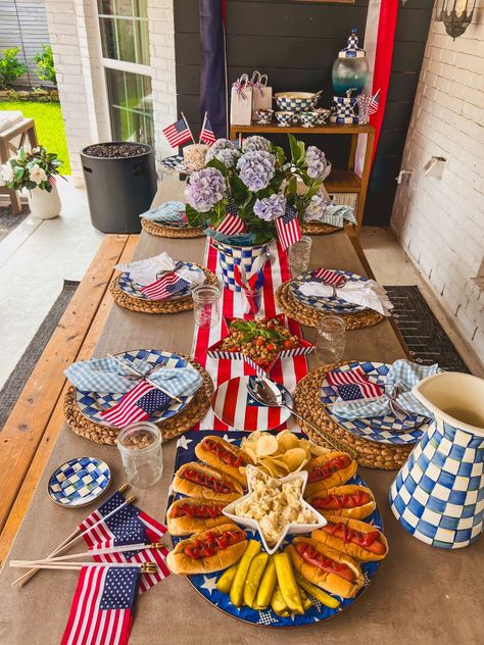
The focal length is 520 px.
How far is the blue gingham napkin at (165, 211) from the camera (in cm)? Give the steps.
Edge pixels: (140, 215), (185, 215)
Physical size ≈ 19.2 cm
Size in pixels = 185 − 140 = 45 px
Depth = focal length × physical size ÷ size in pixels = 520 × 19.2 ÷ 45 = 221.9 cm
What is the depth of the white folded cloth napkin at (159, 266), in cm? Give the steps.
Edge pixels: (118, 271), (200, 268)
Physical size ≈ 27.5 cm
Size in pixels = √((200 − 118)² + (271 − 268)²) = 82 px
Depth = focal length × physical size ÷ size in pixels = 520 × 27.5 ÷ 82 = 174.4 cm
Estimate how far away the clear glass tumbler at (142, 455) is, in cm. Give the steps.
Edge pixels: (140, 422), (140, 489)
Physical size ≈ 13.6 cm
Size in pixels = 489 − 422 = 67 px
Depth = focal length × physical size ÷ size in pixels = 520 × 13.6 ÷ 67 = 105.6 cm
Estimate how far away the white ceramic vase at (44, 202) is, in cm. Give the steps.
Edge pixels: (53, 185), (53, 219)
Physical size ≈ 26.5 cm
Size in pixels = 219 − 185 = 34 px
Depth = focal length × physical size ÷ size in pixels = 520 × 26.5 ÷ 34 = 405.3 cm
